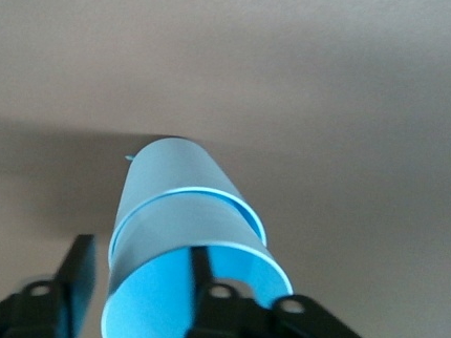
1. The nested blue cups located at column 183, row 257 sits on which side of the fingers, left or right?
Right.
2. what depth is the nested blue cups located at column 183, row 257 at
6.0 inches.
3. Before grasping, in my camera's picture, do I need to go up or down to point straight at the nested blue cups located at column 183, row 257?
Up.
